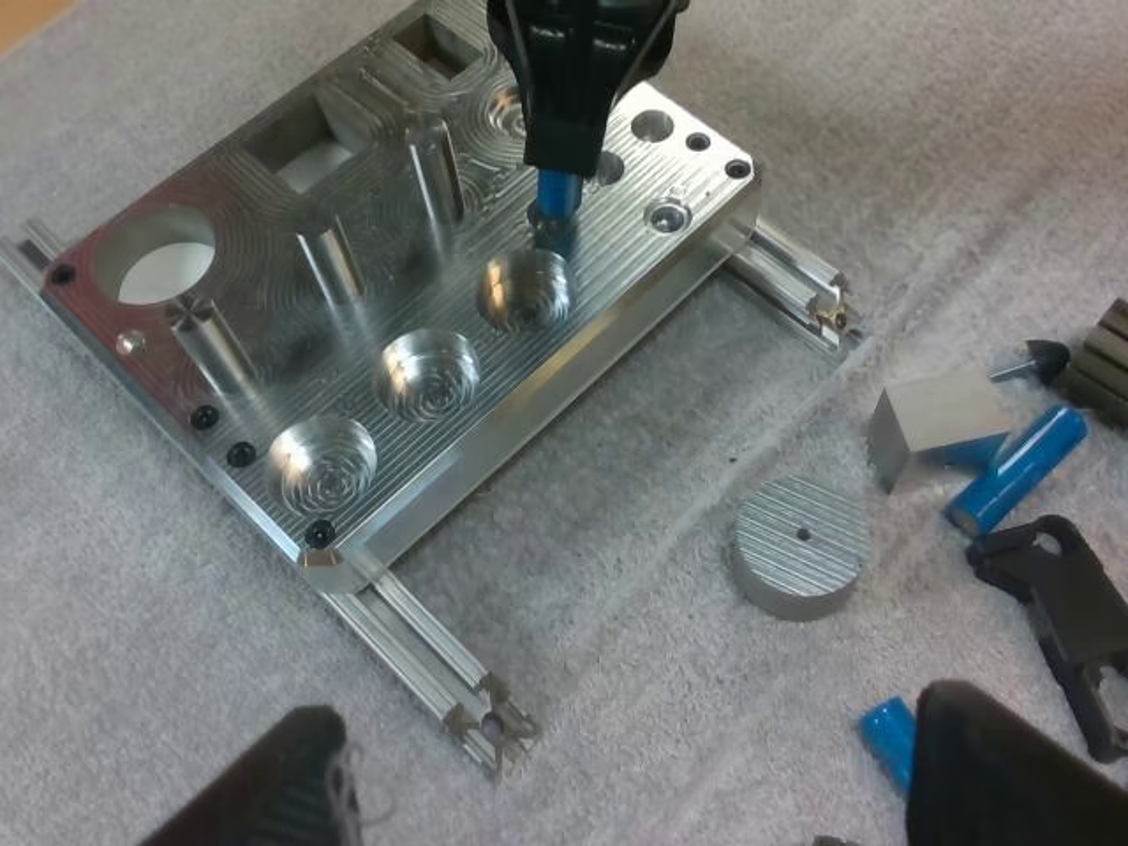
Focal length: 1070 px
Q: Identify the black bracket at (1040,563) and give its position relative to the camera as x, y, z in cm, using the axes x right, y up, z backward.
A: 17.2, -4.5, -40.9
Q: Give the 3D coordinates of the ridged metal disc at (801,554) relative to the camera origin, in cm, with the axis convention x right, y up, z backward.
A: 7.9, -4.1, -39.8
